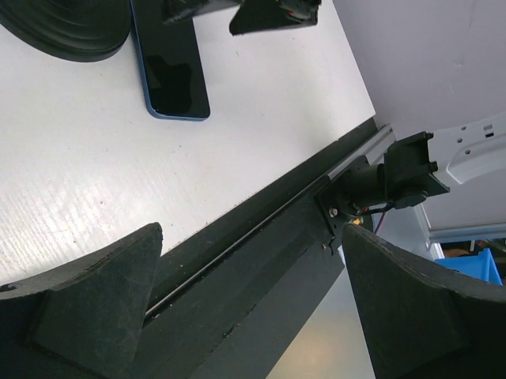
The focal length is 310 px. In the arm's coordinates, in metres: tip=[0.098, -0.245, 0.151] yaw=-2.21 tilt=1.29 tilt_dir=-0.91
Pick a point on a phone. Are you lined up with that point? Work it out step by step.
Phone: pixel (172, 79)
Where the gripper would land, going straight down: (131, 254)
Offset right in the picture ≈ 0.019 m
Offset up in the picture ≈ 0.175 m
Picture right, in the arm's axes = (cos(yaw), sin(yaw)) = (cos(-2.21), sin(-2.21)) = (-0.597, -0.803)
Picture up, in the arm's axes = (-sin(yaw), cos(yaw)) = (0.803, -0.597)
Move = offset right · picture right + offset up · picture up = 0.019 · (-0.597, -0.803) + 0.175 · (0.803, -0.597) = (0.129, -0.120) m
Target = tip + move = (0.098, -0.245) + (0.129, -0.120) = (0.227, -0.365) m
Length of the move = √(0.129² + (-0.120)²) = 0.176 m
Lined up (within 0.02 m)? 0.176 ≥ 0.02, so no
